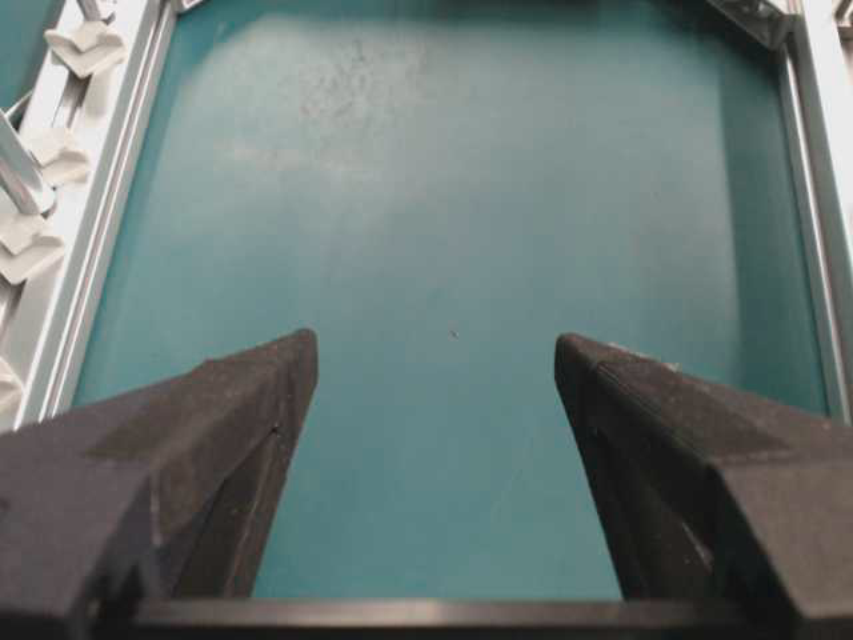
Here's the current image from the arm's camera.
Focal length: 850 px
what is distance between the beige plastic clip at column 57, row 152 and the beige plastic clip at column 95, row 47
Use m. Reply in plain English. 0.046 m or so.
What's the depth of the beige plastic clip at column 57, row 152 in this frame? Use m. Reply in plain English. Estimated at 0.267 m.
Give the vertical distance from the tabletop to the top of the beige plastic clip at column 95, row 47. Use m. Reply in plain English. It reaches 0.038 m.
